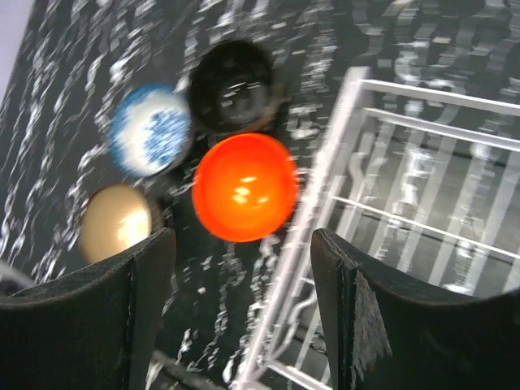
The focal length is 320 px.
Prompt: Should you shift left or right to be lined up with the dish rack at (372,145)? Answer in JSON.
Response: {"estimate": "right"}

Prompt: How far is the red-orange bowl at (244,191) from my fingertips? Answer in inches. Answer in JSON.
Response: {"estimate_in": 8.3}

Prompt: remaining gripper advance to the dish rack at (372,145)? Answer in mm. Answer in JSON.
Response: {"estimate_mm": 178}

